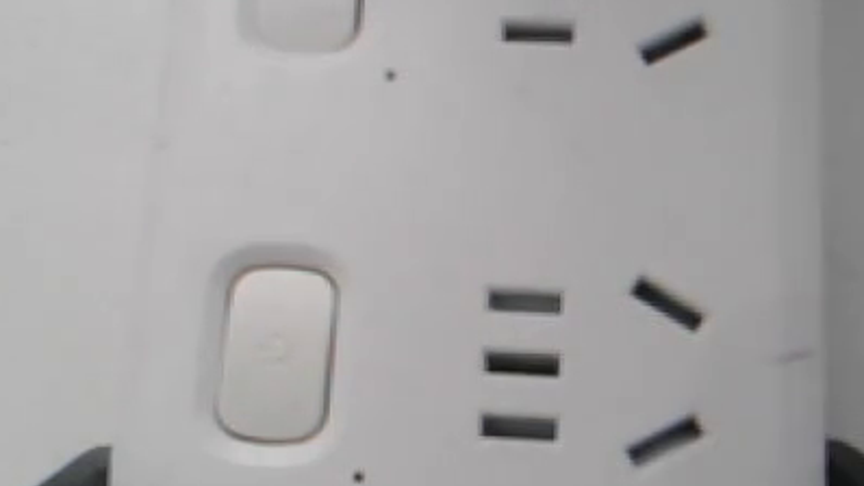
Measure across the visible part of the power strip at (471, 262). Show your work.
Actual size ≈ 6.5 cm
Edge pixels: (148, 262), (821, 262)
Size in pixels = 821 − 148 = 673 px
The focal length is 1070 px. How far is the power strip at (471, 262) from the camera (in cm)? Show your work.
Distance = focal length × actual size / size in pixels = 1070 × 6.5 / 673 = 10.3 cm
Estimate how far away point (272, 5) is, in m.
0.110
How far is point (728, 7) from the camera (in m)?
0.107
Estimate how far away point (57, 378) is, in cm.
13.8
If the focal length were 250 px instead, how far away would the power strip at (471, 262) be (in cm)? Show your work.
Distance = focal length × actual size / size in pixels = 250 × 6.5 / 673 = 2.4 cm
